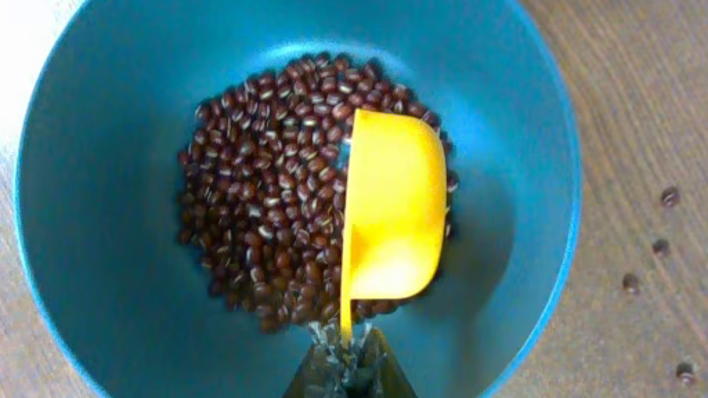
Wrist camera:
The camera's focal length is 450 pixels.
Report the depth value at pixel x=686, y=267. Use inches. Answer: ~8.7in
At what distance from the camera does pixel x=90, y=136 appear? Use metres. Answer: ~0.160m
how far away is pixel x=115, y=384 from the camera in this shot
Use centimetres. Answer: ~13.8cm
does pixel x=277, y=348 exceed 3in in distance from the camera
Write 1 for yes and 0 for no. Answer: 1
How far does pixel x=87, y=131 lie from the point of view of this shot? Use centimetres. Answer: ~15.9cm
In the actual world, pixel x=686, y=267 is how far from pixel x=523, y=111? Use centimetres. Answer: ~13.9cm
